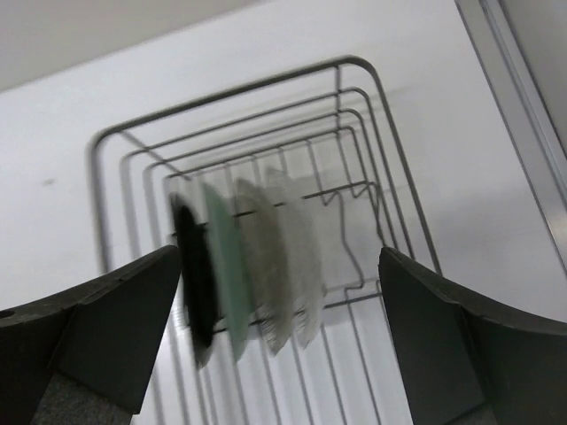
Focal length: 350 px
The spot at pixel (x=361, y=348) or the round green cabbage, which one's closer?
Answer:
I don't see any round green cabbage in this image.
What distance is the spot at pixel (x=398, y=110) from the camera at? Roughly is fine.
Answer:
around 0.38 m
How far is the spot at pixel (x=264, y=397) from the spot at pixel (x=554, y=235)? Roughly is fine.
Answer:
around 0.33 m
